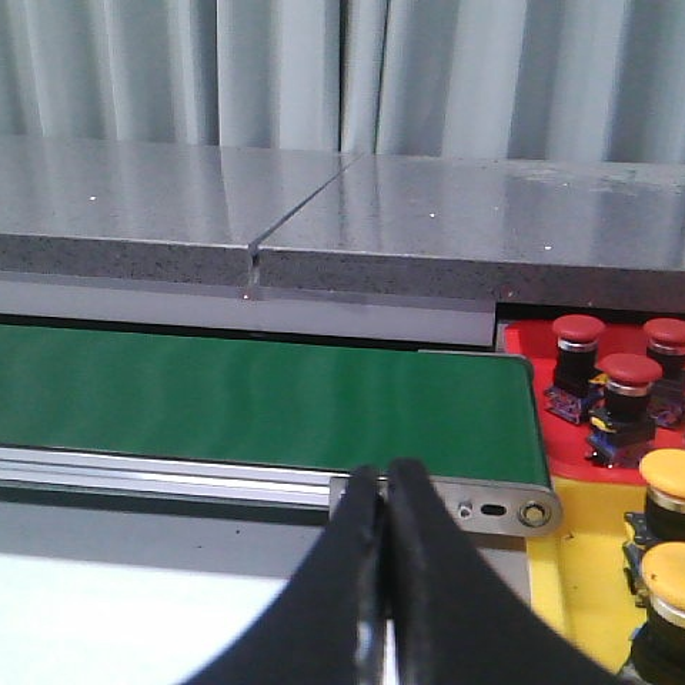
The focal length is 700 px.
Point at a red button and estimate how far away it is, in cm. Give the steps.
Position in the image: (575, 327)
Edge pixels: (552, 324), (602, 332)
Size in the image = sqrt((602 - 552)^2 + (332 - 324)^2) = 51 px
Actual size ≈ 3.5 cm
Depth = focal length * actual size / size in the image = 700 * 3.5 / 51 = 48.0 cm
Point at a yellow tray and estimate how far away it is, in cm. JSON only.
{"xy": [578, 588], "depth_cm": 37.6}
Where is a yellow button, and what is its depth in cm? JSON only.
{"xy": [680, 474], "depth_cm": 34.3}
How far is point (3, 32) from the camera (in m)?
1.286
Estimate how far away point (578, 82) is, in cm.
120.6
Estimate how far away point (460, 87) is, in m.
1.224
